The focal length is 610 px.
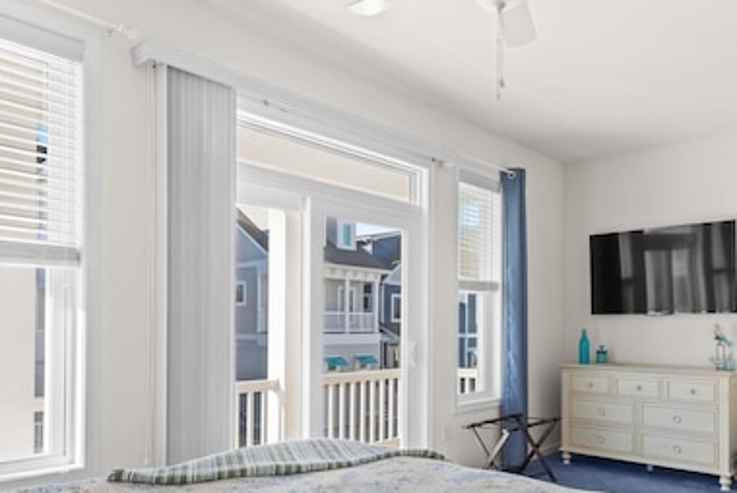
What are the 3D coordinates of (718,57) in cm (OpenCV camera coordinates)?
(195, -106, 329)

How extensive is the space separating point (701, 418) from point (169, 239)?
144 inches

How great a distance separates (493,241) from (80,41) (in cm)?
312

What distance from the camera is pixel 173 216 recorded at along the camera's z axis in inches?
113

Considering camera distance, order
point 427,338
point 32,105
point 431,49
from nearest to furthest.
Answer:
1. point 32,105
2. point 431,49
3. point 427,338

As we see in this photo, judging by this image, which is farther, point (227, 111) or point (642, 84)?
point (642, 84)

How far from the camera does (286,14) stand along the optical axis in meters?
3.21

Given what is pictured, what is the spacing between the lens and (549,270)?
527 cm

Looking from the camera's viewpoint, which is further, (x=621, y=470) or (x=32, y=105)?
(x=621, y=470)

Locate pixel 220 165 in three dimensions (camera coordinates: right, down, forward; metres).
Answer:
(-0.66, -0.35, 3.01)

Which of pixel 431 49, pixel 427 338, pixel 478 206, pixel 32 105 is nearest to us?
pixel 32 105

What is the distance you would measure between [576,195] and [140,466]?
4214mm

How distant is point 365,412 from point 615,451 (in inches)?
82.1

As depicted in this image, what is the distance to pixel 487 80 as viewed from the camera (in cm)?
383

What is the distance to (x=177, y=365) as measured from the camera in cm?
278

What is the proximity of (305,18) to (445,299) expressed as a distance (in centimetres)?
197

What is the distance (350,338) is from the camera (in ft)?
12.5

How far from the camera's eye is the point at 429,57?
3.55 m

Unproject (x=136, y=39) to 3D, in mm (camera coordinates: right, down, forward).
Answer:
(-945, -850, 2879)

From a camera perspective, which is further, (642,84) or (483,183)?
(483,183)

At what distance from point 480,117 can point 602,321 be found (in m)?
2.10

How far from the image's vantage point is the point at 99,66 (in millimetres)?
2773

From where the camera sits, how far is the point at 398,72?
3796 mm
